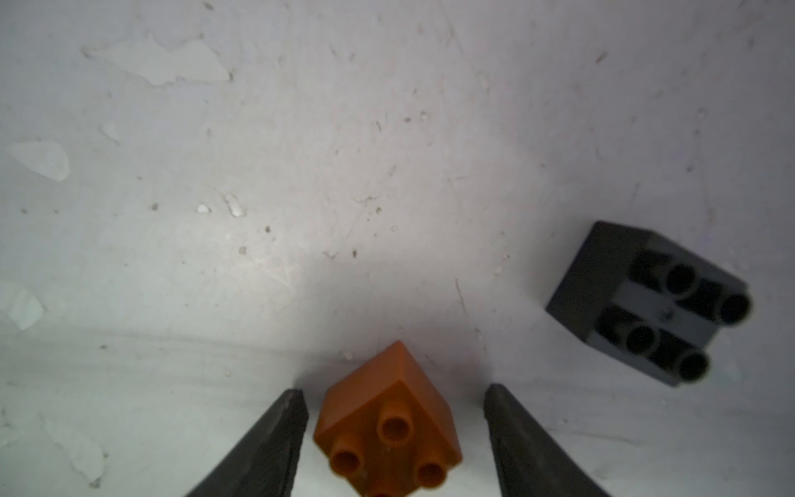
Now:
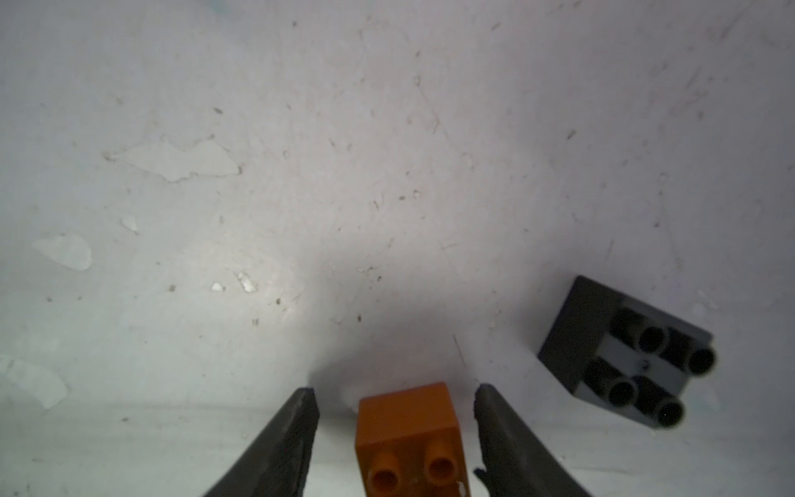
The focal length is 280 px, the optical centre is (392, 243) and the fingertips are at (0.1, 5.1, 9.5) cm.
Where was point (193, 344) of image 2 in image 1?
[176, 270]
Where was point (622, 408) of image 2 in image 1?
[639, 358]
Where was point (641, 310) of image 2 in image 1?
[668, 251]
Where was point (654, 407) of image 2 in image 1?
[675, 360]
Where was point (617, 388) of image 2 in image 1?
[635, 333]
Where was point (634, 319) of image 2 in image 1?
[659, 260]
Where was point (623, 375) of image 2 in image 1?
[643, 320]
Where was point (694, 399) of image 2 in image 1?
[720, 355]
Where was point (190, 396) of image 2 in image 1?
[172, 327]
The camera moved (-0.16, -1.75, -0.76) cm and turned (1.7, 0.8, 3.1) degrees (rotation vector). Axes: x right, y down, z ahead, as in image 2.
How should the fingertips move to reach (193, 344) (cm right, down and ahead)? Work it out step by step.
Match in image 1: (176, 270)
Lens distortion: small, but non-square pixels can throw off triangulation
Estimated depth ~ 9.4 cm
Right of the camera ~ -6.7 cm
Down from the camera ~ 3.2 cm
From the fingertips = (right, down, depth) - fingertips = (-6.7, 3.2, 9.4) - (0.1, 5.1, 9.5) = (-6.8, -1.9, -0.1) cm
Between the fingers? no
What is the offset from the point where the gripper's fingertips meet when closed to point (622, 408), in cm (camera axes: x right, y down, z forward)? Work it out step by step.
Match in image 1: (639, 358)
Lens distortion: small
Corrected for the turn = (639, 358) rotated by (-1.7, -0.8, -3.1) degrees = (641, 353)
Disparity in y = 353 - 408 = -55 px
Pixels from centre = 353 - 243 = 110 px
Depth = (focal length * move down - pixels from centre * move ahead) / disparity = (280 * (-1.75) - 110 * (-0.76)) / (-55) = (-490 - (-83.6)) / (-55) = -406.4 / (-55) = 7.4 cm
Right of the camera ~ 6.1 cm
Down from the camera ~ 4.1 cm
From the fingertips = (right, down, depth) - fingertips = (6.1, 4.1, 7.4) - (0.1, 5.1, 9.5) = (6.0, -1.0, -2.1) cm
Between the fingers? no
